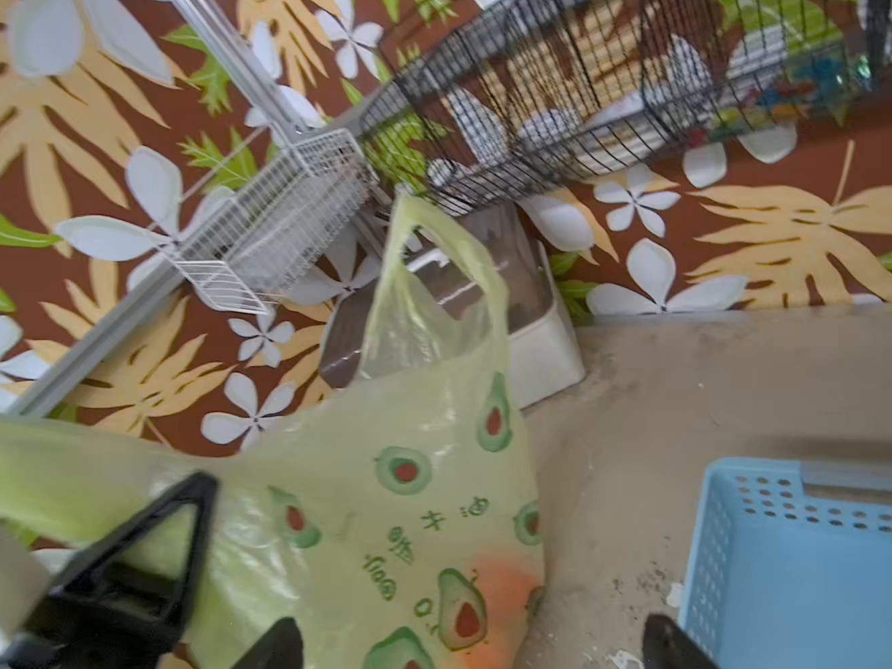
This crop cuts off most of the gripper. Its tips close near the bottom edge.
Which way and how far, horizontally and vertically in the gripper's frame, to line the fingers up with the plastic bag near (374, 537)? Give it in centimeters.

left: 6.5 centimeters; down: 13.5 centimeters

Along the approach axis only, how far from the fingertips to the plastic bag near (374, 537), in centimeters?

approximately 16.7 centimeters

